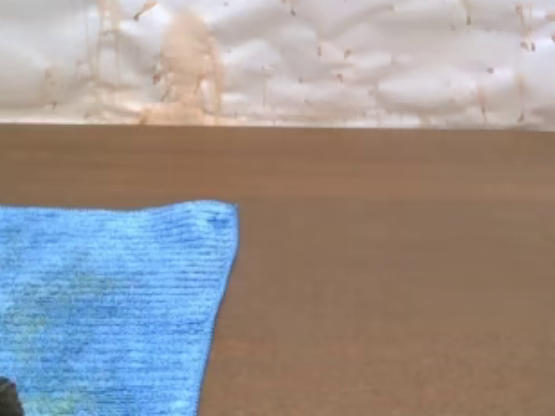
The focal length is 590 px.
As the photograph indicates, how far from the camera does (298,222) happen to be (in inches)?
18.16

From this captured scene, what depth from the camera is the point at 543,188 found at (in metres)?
0.504

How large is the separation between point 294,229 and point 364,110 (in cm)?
21.8

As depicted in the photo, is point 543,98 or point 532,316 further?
point 543,98

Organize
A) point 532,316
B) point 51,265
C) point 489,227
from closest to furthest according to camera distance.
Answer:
point 532,316
point 51,265
point 489,227

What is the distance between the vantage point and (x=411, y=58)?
0.587m

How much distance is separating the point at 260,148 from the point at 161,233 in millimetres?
170

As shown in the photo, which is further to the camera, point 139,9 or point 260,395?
point 139,9

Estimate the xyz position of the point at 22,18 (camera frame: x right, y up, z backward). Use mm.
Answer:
(-256, 191, -589)

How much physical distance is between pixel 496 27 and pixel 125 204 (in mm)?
393

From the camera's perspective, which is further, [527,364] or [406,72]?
[406,72]

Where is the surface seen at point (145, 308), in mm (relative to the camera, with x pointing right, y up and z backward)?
(-83, -63, -371)

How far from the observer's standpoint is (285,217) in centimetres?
47.0

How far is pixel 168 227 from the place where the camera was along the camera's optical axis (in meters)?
0.450

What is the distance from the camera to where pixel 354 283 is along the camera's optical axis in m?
0.395

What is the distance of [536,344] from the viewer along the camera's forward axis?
13.53 inches

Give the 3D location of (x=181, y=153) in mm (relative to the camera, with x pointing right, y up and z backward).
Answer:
(-93, 53, -572)

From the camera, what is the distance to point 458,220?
46.1 cm

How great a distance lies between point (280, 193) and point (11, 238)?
0.213 metres

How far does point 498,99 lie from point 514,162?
9.1cm

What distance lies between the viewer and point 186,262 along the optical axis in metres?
0.414

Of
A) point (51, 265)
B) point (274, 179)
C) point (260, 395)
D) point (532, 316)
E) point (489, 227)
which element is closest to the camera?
point (260, 395)

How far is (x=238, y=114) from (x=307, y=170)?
0.428ft
